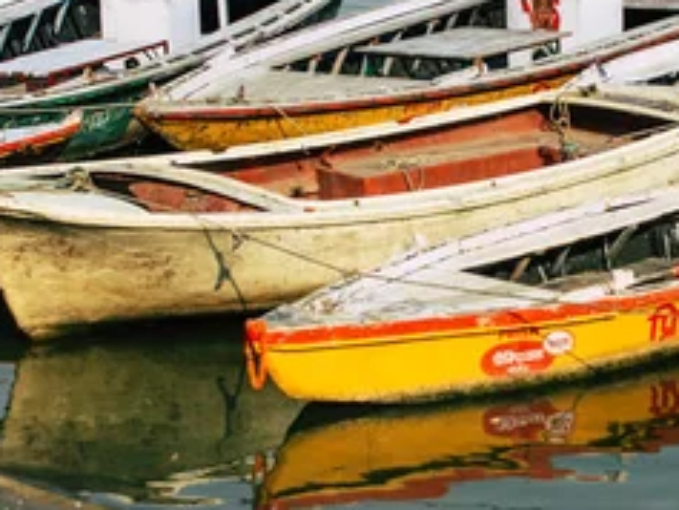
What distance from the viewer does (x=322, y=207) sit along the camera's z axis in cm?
1858

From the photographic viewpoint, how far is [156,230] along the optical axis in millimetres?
18218

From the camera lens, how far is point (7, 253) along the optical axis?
1849 centimetres

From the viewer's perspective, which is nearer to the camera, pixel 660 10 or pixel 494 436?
pixel 494 436

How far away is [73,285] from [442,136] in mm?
4602

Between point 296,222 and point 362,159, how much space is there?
244cm

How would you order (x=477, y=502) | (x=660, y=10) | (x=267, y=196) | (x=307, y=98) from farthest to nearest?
(x=660, y=10) > (x=307, y=98) > (x=267, y=196) > (x=477, y=502)

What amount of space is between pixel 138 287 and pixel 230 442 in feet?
6.87

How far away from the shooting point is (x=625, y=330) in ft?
56.7

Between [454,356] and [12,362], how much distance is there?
4.72 metres

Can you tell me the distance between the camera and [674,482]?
1598 centimetres

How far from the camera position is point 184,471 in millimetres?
16800

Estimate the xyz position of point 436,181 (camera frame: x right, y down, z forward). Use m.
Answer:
(0.97, -0.73, 20.65)

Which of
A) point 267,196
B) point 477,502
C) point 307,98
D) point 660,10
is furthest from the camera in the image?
point 660,10

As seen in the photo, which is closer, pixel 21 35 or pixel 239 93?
pixel 239 93

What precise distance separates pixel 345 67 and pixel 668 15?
467cm

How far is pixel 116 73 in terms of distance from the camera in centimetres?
2440

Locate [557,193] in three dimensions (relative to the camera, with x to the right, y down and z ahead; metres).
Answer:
(2.09, -0.59, 19.74)

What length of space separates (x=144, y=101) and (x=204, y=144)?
81 centimetres

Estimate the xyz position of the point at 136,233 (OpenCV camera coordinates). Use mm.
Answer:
(-1765, -188, 18184)

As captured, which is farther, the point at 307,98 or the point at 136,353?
the point at 307,98

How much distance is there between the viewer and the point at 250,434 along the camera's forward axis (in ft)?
57.5

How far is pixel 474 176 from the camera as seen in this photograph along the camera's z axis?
68.8 feet
